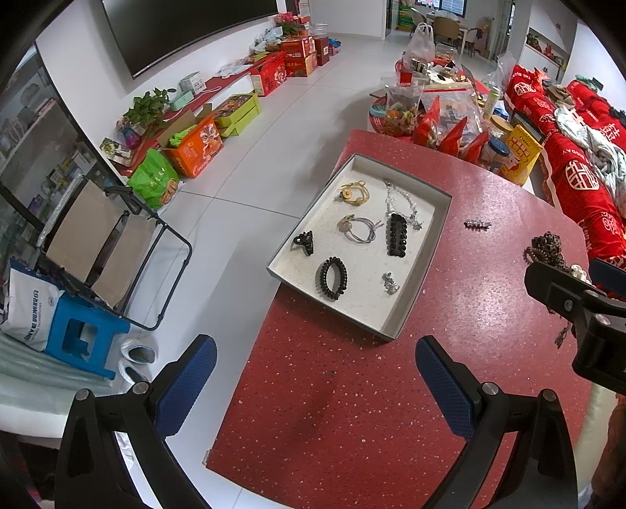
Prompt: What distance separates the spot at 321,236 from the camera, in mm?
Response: The camera is 397 mm from the spot at 321,236.

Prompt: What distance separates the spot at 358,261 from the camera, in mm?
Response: The camera is 374 mm from the spot at 358,261.

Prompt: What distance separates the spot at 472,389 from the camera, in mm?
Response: The camera is 63 mm from the spot at 472,389.

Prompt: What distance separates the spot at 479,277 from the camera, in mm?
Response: The camera is 351 mm from the spot at 479,277.

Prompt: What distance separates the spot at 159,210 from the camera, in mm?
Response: The camera is 1178 mm from the spot at 159,210.

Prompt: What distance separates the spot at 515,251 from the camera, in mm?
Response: The camera is 366 mm from the spot at 515,251.

